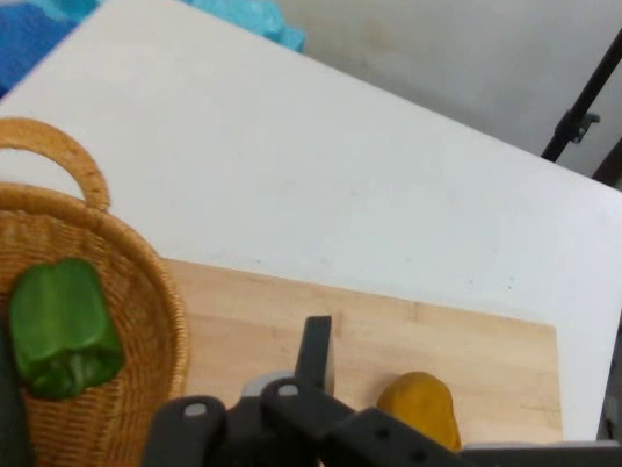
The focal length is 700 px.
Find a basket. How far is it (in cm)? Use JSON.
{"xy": [129, 359], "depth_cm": 50.7}
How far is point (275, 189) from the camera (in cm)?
64.8
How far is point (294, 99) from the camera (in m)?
0.72
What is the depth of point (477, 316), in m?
0.60
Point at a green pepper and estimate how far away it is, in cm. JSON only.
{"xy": [62, 329], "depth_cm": 44.9}
